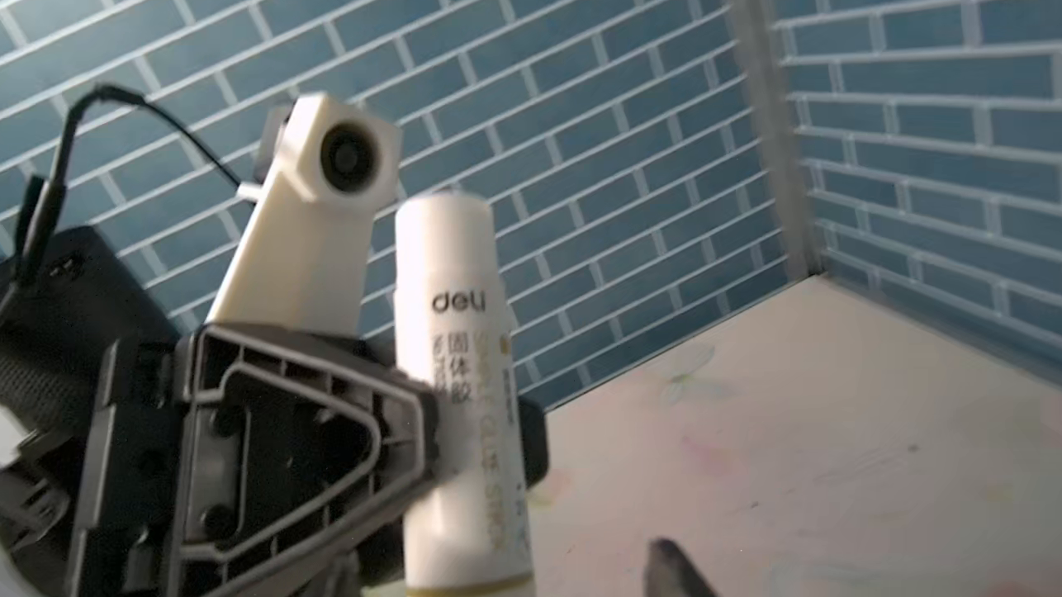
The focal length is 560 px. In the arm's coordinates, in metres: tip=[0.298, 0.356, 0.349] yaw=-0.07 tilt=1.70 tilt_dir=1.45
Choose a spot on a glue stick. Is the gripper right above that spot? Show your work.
Glue stick: pixel (458, 423)
Spot straight below the gripper: (502, 595)
Error right in the image ~ -0.001 m
Error up in the image ~ 0.019 m
Image right, in the arm's axes = (cos(yaw), sin(yaw)) = (cos(-0.07), sin(-0.07)) = (0.998, -0.070)
Image up, in the arm's axes = (-sin(yaw), cos(yaw)) = (0.070, 0.998)
Move = error right * image right + error up * image up = -0.001 * (0.998, -0.070) + 0.019 * (0.070, 0.998) = (0.000, 0.019) m
Goal = tip + move = (0.298, 0.356) + (0.000, 0.019) = (0.298, 0.375) m
Distance to move = sqrt(0.000**2 + 0.019**2) = 0.019 m
Lined up (within 0.02 m)? 0.019 < 0.02, so yes
